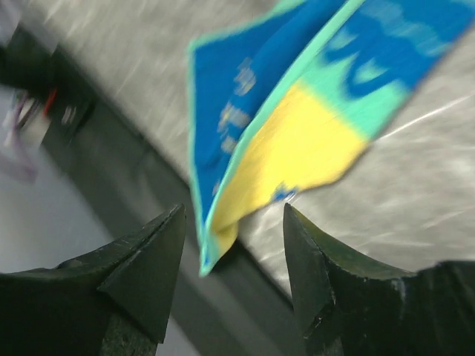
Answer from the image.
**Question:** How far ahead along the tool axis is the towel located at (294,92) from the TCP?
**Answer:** 13.1 centimeters

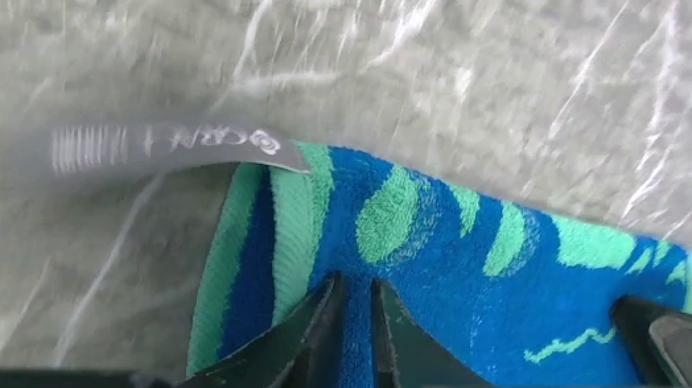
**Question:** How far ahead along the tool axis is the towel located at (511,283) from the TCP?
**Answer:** 2.7 centimeters

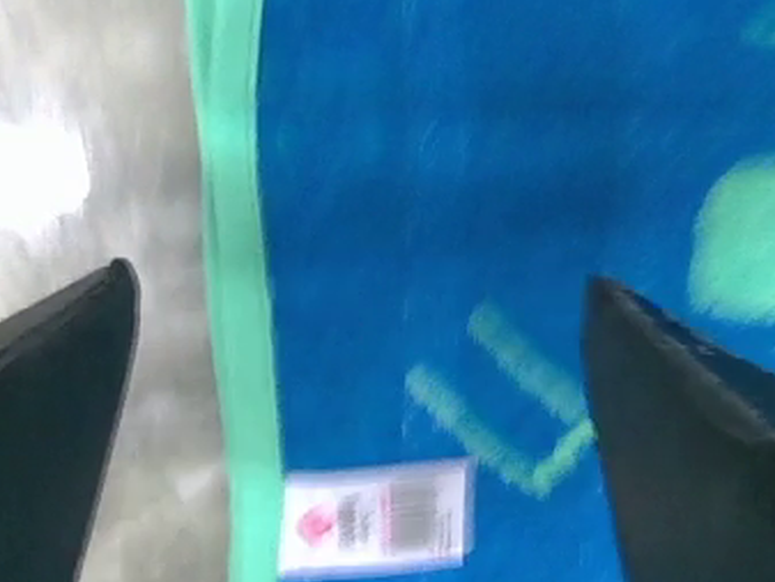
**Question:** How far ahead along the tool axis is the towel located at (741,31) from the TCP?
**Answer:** 9.2 centimeters

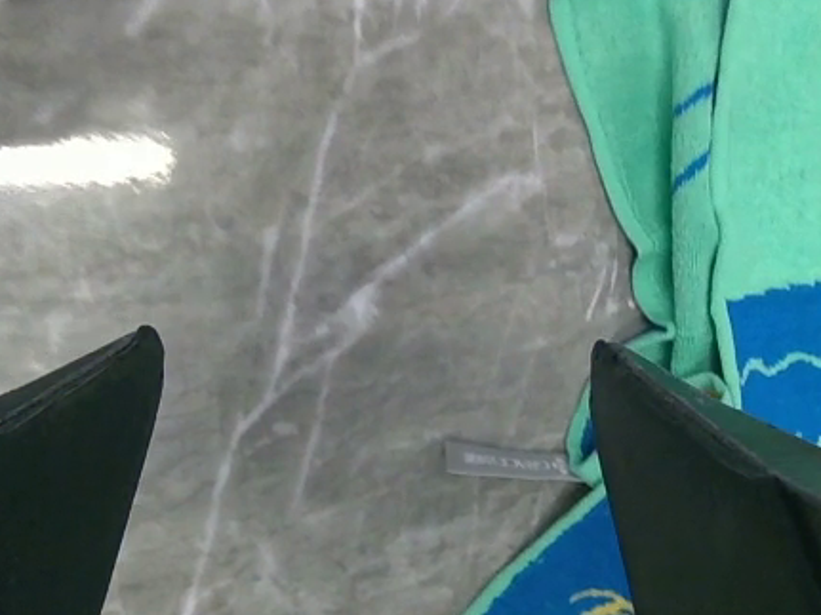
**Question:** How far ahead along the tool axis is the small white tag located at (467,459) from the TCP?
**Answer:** 5.3 centimeters

